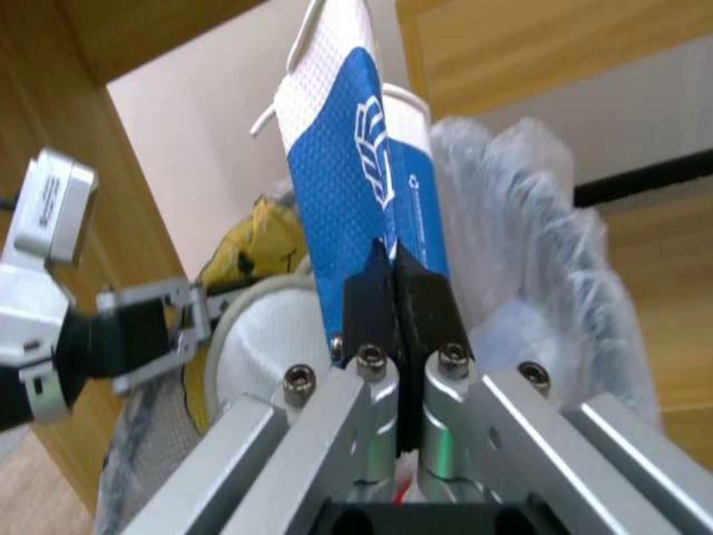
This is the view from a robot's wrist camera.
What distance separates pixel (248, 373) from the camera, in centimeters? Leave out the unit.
20.1
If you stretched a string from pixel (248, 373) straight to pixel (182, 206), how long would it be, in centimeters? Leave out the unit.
115.5
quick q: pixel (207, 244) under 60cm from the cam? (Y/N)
N
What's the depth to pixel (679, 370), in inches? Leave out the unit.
18.2
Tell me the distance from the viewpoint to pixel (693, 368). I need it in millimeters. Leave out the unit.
458
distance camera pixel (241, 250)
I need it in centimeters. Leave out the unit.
22.6
